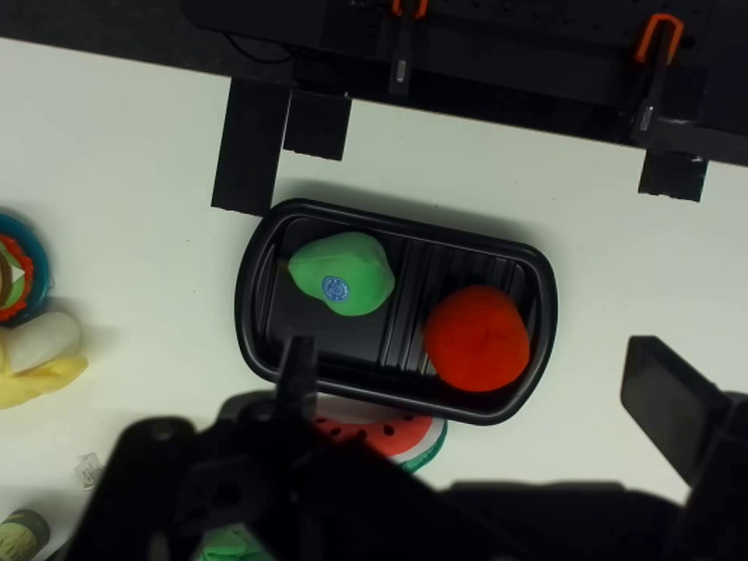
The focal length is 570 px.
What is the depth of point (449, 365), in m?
0.431
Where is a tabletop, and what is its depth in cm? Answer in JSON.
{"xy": [635, 257], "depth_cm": 47.4}
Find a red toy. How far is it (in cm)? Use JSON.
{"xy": [478, 339], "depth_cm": 41.5}
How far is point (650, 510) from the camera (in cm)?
9.0
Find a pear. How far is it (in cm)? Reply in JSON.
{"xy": [351, 269], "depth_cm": 42.0}
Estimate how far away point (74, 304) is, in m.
0.503
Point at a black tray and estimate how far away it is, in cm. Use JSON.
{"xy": [407, 305], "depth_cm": 48.2}
